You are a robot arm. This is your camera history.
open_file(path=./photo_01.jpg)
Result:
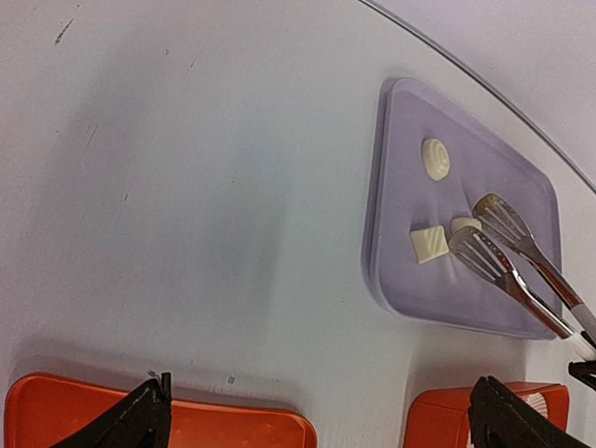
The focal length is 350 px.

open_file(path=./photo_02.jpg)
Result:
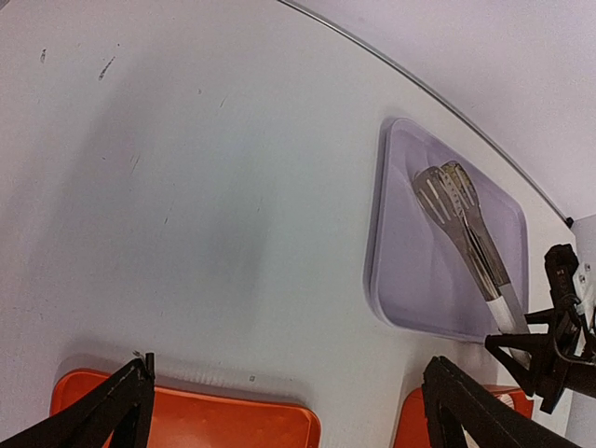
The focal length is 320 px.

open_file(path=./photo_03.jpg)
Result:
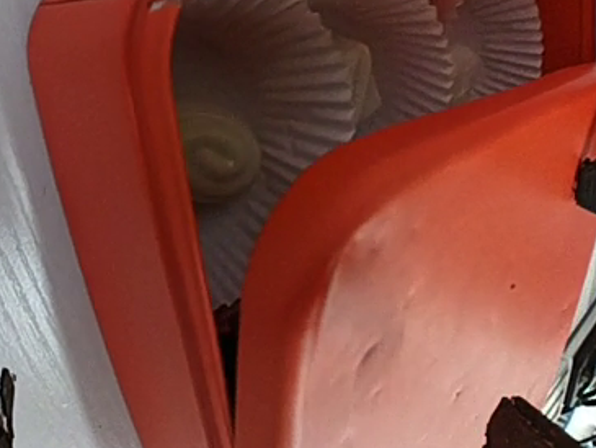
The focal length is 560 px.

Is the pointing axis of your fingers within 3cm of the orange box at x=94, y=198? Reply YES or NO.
NO
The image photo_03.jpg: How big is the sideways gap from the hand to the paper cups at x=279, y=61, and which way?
right by 0.8cm
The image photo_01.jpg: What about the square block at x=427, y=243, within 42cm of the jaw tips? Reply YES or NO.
YES
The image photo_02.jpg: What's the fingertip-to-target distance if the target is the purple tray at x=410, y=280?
21.9cm
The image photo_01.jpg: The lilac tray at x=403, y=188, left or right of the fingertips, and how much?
right by 6.8cm
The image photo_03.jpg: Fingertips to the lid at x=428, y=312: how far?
4.6cm
